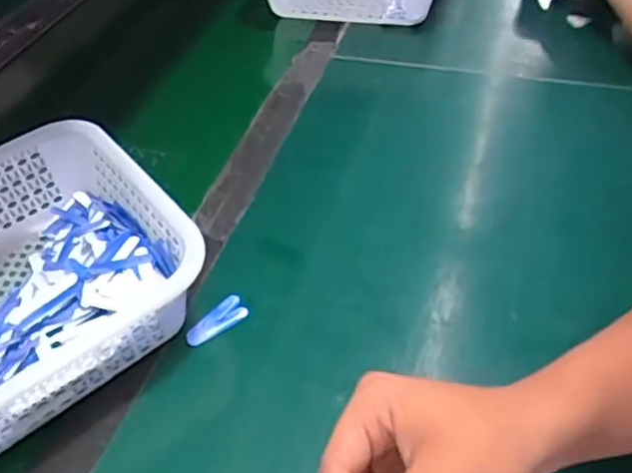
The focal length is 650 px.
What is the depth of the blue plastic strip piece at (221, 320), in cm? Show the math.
Edges: (187, 344), (240, 304)
Real size ≈ 5.3 cm
Size in the image = sqrt((240 - 187)^2 + (344 - 304)^2) = 66 px
Distance from the camera = focal length * real size / size in the image = 650 * 5.3 / 66 = 52.2 cm
